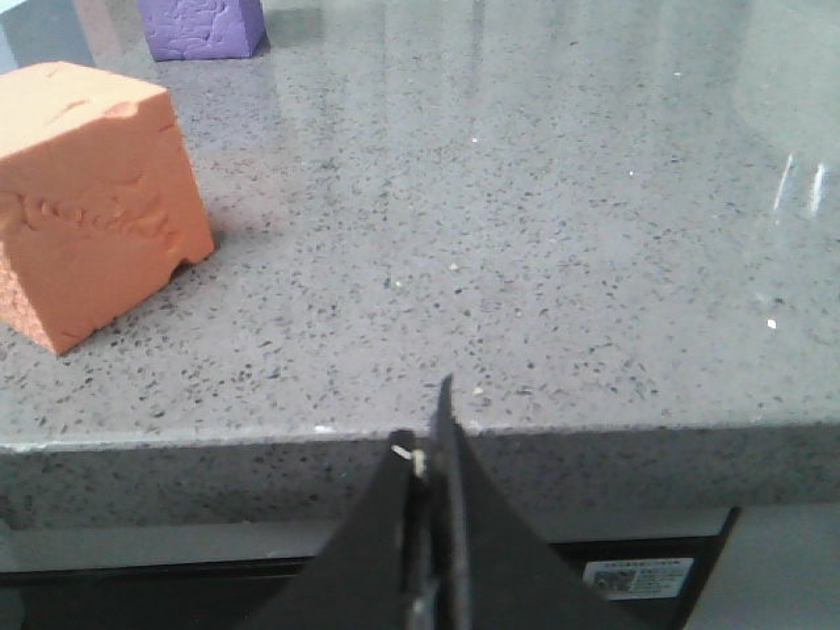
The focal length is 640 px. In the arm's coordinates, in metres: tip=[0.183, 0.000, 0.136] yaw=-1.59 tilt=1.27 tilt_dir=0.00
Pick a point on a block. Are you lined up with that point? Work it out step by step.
Block: pixel (103, 215)
Spot straight below the gripper: (443, 571)
Offset right in the picture ~ -0.093 m
Offset up in the picture ~ 0.092 m
Picture right, in the arm's axes = (cos(yaw), sin(yaw)) = (cos(-1.59), sin(-1.59)) = (-0.019, -1.000)
Picture up, in the arm's axes = (-sin(yaw), cos(yaw)) = (1.000, -0.019)
Move = offset right * picture right + offset up * picture up = -0.093 * (-0.019, -1.000) + 0.092 * (1.000, -0.019) = (0.094, 0.091) m
Goal = tip + move = (0.183, 0.000) + (0.094, 0.091) = (0.277, 0.091) m
Length of the move = sqrt(0.094**2 + 0.091**2) = 0.131 m
Lined up (within 0.02 m)? 0.131 >= 0.02, so no
